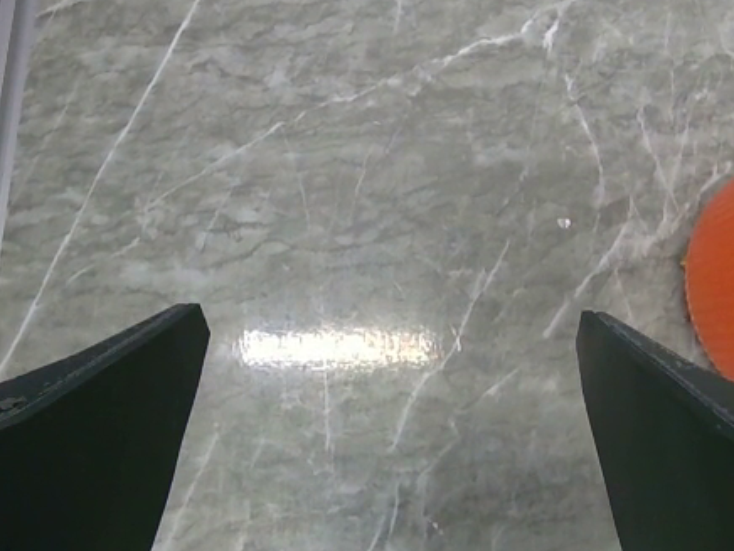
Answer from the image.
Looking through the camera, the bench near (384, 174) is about 384mm away.
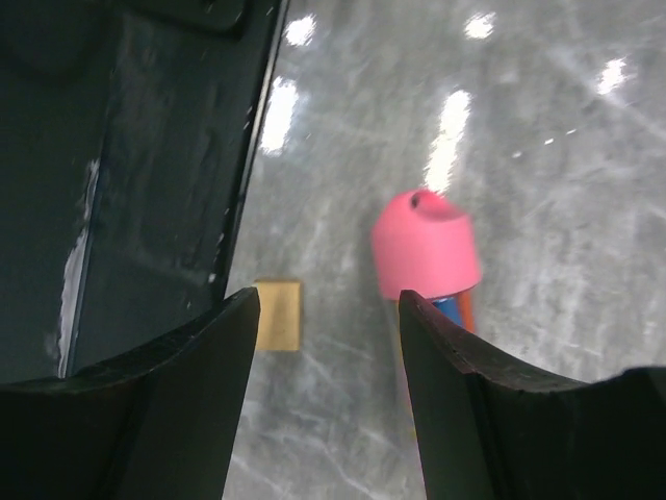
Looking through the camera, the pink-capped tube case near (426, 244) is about 154mm away.
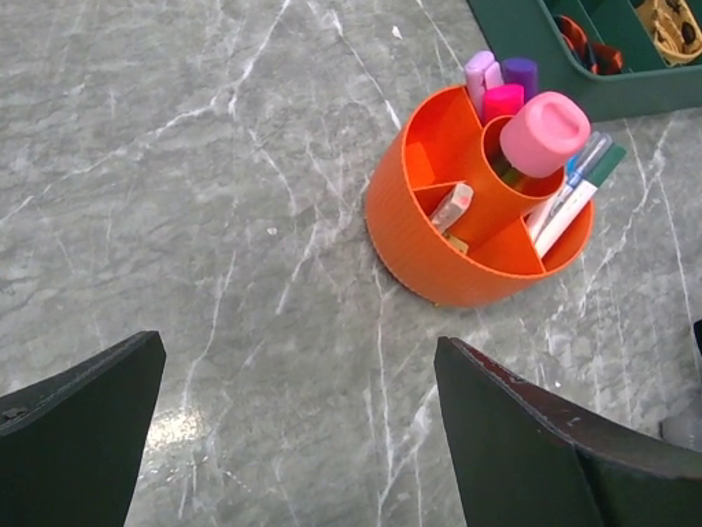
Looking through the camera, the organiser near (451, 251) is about 333mm away.
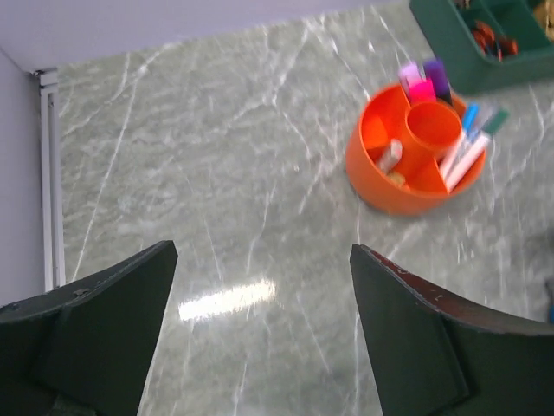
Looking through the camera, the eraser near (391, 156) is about 369mm away.
